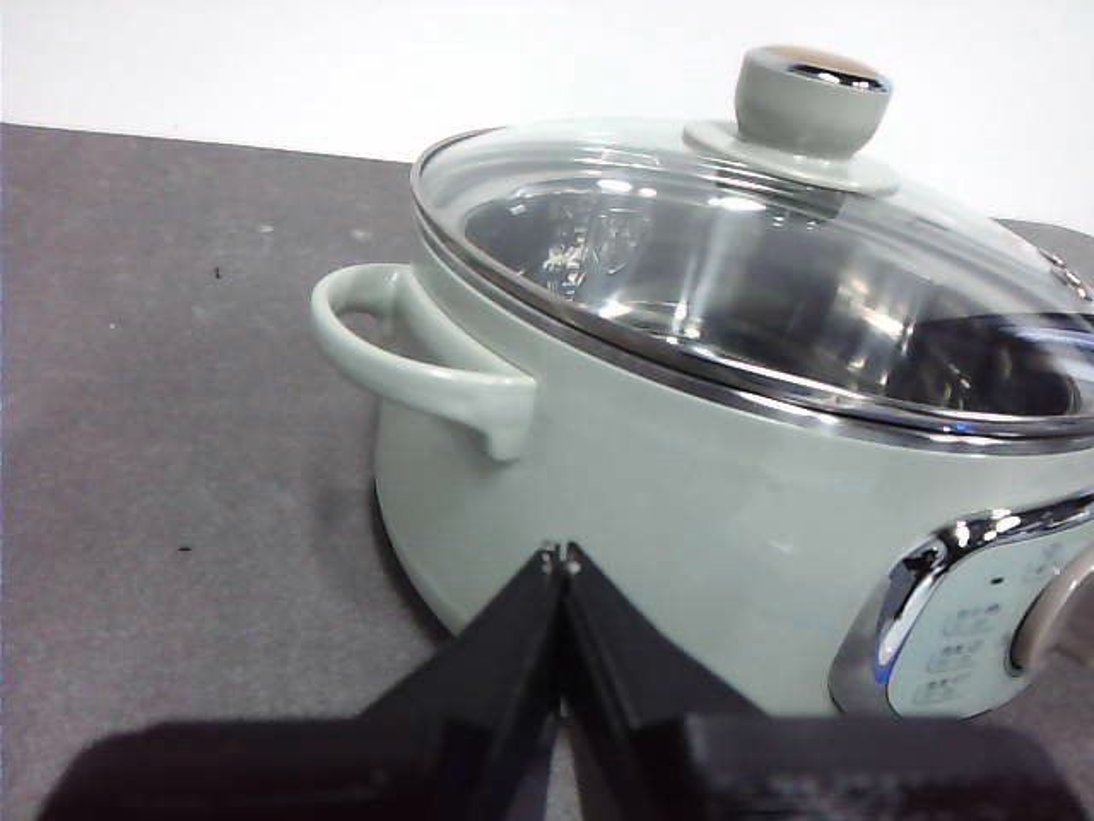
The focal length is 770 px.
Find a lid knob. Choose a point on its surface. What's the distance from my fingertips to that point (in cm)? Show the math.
Where the fingertips would meet: at (559, 568), depth ≈ 13.3 cm
Lid knob: at (807, 101), depth ≈ 23.4 cm
Forward = object depth - fingertip depth = 23.4 - 13.3 = 10.1 cm
Right of the fingertips ≈ 7.4 cm
Down from the fingertips ≈ -12.0 cm
Straight-line distance = sqrt(forward^2 + right^2 + down^2) = sqrt(10.1^2 + 7.4^2 + (-12.0)^2) = 17.3 cm
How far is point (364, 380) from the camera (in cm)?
19.6
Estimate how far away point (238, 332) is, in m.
0.420
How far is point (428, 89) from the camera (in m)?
0.713
